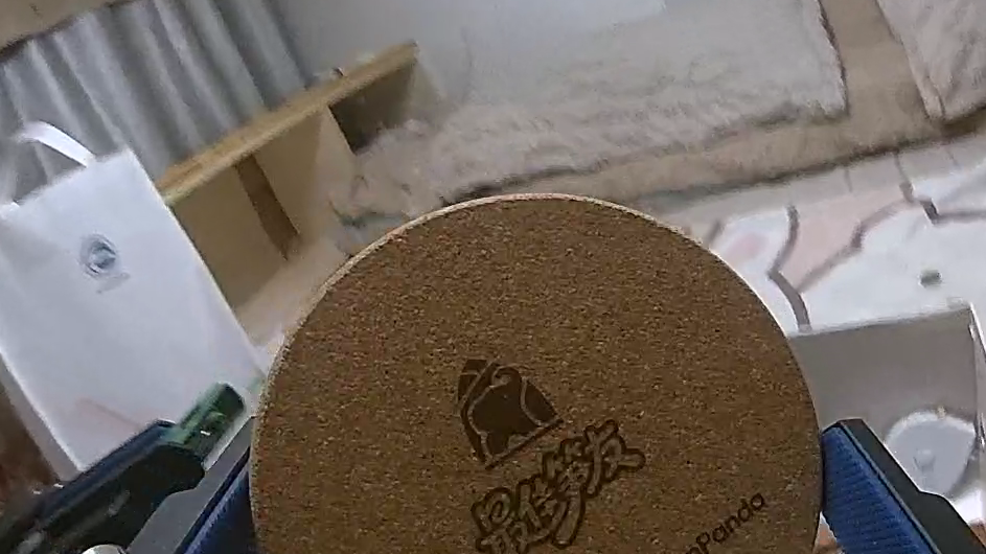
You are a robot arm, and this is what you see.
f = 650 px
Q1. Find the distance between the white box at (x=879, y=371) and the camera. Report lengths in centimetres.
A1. I'd say 31.9 centimetres.

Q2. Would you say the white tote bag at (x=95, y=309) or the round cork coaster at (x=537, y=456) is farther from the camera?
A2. The white tote bag.

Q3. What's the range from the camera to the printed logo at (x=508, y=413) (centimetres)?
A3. It's 9.4 centimetres away.

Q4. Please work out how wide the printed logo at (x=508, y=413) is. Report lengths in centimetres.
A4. That'd be about 1.2 centimetres.

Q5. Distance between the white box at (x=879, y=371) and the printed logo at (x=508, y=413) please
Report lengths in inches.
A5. Around 11.6 inches.

